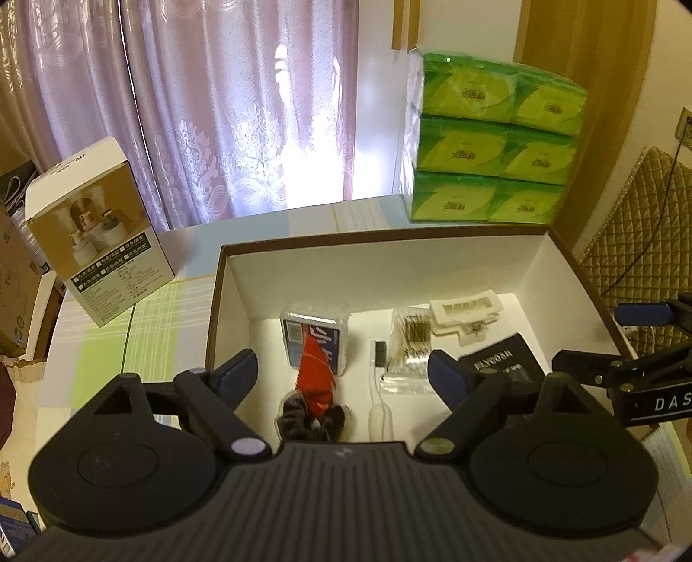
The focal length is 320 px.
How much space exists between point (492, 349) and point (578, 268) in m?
0.124

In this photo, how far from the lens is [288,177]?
133.1cm

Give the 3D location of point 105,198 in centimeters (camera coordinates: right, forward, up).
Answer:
(-24.7, 26.1, 8.1)

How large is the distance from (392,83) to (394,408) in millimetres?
1053

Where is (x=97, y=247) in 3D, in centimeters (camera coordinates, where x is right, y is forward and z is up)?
(-27.4, 28.1, 3.2)

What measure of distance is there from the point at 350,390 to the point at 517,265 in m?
0.237

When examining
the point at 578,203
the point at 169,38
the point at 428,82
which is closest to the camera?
the point at 428,82

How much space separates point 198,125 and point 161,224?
1.538 ft

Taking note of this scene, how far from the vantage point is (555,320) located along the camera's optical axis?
0.307 meters

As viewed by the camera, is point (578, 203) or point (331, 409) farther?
point (578, 203)

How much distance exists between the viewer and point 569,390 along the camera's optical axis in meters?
0.075

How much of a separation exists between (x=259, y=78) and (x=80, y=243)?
101.2 centimetres

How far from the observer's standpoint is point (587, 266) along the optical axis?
2.407 ft

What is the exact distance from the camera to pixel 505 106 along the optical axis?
34.6cm

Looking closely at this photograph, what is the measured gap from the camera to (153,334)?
1.101ft

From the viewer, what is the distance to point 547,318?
319 mm

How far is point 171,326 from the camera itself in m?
0.346

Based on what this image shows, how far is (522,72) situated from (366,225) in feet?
1.054

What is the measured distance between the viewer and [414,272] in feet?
1.074

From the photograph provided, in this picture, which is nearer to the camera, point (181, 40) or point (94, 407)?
point (94, 407)

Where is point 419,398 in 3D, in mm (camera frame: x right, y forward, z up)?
(76, 298, -122)

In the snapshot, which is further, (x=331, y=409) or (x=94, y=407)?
(x=331, y=409)

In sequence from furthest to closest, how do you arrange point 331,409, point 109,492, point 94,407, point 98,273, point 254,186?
point 254,186 > point 98,273 > point 331,409 > point 94,407 > point 109,492
